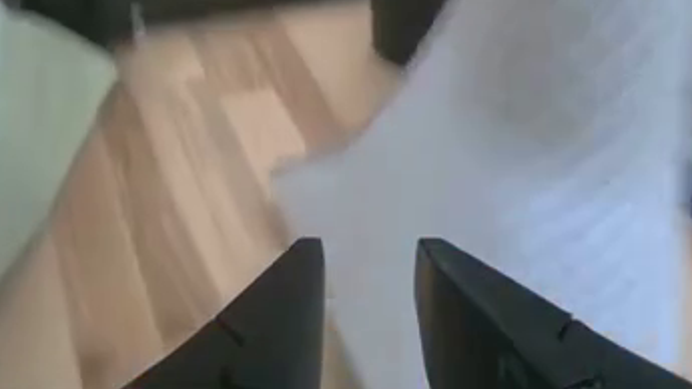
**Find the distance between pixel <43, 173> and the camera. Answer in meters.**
0.384 m

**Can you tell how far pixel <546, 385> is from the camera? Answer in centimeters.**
6.3 cm

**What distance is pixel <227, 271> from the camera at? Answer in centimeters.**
38.1 cm

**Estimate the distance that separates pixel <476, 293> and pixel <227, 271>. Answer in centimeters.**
31.1 cm

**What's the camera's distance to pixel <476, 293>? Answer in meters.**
0.084 m

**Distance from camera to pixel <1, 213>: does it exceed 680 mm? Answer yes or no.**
no

